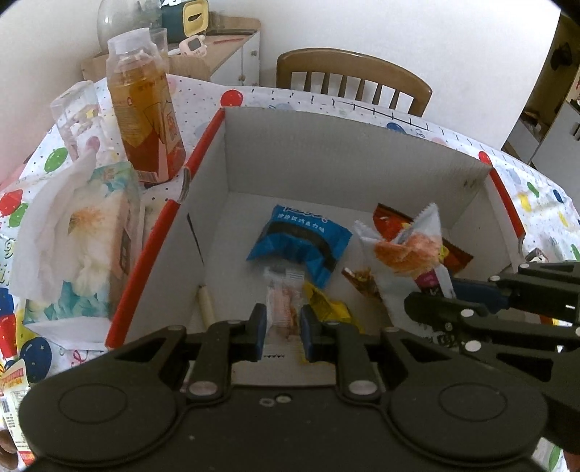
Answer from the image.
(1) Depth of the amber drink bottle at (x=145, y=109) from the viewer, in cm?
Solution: 21.5 centimetres
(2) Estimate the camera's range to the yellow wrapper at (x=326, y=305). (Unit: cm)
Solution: 18.6 centimetres
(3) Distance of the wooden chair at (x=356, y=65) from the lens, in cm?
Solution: 60.4 centimetres
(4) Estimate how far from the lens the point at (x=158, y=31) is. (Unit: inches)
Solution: 12.5 inches
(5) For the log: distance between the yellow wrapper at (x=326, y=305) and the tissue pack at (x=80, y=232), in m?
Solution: 0.187 metres
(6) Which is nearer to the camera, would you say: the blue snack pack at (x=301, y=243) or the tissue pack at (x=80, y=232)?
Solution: The tissue pack
